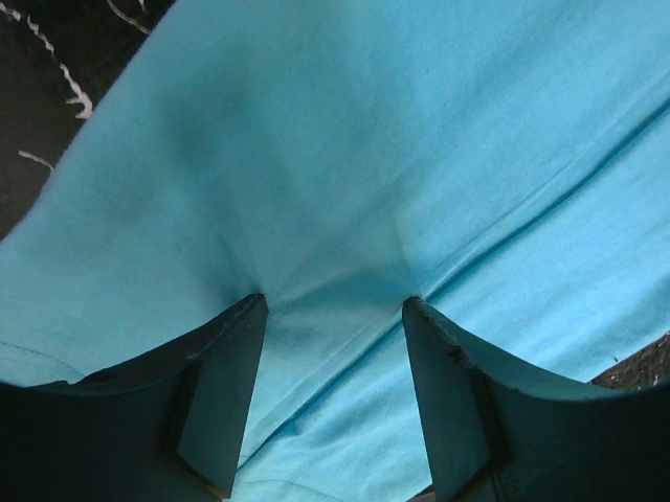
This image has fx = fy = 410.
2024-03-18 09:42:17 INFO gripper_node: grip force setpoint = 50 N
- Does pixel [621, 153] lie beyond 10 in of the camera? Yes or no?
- no
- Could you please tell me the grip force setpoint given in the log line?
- 50 N
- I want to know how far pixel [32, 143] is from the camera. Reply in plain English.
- Maybe 4.6 in.
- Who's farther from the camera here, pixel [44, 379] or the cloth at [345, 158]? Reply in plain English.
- It's pixel [44, 379].
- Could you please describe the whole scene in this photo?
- A light blue piece of fabric fills most of the view, with a long crease running diagonally across it. Two dark gripper fingers reach in from the bottom corners. A dark surface with pale, thread-like marks shows at the upper left.
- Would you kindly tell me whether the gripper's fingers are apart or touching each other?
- They are apart.
